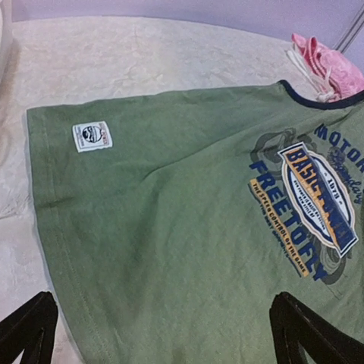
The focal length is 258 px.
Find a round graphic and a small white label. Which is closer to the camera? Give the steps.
Round graphic: pixel (316, 200), depth ≈ 31.9 cm
Small white label: pixel (93, 136), depth ≈ 28.7 cm
Compare the depths: 28.7 < 31.9
Closer to the camera: small white label
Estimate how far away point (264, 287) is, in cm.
24.2
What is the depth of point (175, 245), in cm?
24.6
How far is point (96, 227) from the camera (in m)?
0.24
